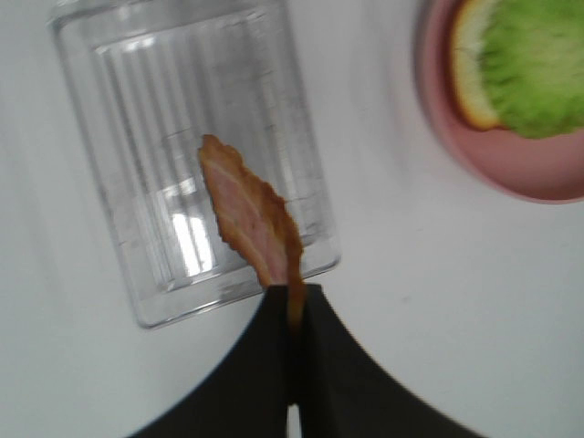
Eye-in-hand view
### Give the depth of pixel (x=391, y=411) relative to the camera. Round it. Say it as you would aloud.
six centimetres

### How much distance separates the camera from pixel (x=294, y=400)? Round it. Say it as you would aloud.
eleven centimetres

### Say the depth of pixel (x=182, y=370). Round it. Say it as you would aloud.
thirty-four centimetres

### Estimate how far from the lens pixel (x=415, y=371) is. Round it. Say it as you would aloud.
thirty-six centimetres

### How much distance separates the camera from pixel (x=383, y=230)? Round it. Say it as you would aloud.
thirty-four centimetres

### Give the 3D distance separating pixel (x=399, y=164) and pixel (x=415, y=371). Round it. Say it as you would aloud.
sixteen centimetres

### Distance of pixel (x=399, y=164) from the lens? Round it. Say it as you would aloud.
thirty-four centimetres

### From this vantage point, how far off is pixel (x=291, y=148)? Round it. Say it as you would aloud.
thirty-three centimetres

